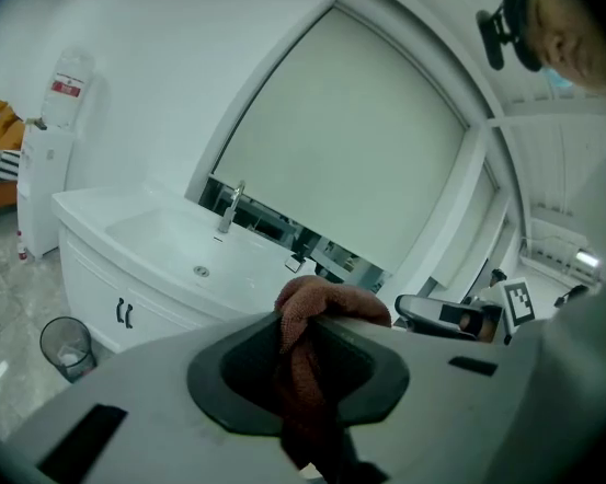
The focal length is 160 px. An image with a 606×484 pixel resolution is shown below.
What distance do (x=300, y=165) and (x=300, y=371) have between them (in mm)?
954

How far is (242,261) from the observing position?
68.4 centimetres

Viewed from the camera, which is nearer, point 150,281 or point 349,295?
point 349,295

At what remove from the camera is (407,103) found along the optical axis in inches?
34.06

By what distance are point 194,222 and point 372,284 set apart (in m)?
1.549

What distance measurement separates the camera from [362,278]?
1620 mm

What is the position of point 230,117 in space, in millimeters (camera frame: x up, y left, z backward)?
(629, 357, -663)

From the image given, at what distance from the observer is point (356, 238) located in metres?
1.112

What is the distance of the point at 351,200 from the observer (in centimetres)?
101.8

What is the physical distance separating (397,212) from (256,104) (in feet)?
3.801

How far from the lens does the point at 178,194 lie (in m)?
0.663

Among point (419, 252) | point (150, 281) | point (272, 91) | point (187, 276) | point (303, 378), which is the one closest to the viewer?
point (303, 378)

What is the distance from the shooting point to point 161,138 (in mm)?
553

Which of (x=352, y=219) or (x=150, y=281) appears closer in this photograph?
(x=150, y=281)

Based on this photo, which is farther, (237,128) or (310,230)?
(310,230)

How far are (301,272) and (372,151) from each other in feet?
2.827

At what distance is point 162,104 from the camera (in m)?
0.491

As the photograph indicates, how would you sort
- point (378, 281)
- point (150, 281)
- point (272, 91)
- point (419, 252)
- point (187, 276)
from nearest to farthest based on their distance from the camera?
point (150, 281) → point (187, 276) → point (272, 91) → point (419, 252) → point (378, 281)

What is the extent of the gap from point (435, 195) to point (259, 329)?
160.3 centimetres

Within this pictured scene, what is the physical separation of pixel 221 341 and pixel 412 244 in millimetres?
1510

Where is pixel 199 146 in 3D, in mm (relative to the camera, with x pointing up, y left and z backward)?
(447, 475, -616)

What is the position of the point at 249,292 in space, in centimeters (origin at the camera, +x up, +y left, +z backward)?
(-20.3, 21.0, -61.9)

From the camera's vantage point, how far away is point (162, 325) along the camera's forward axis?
0.390m
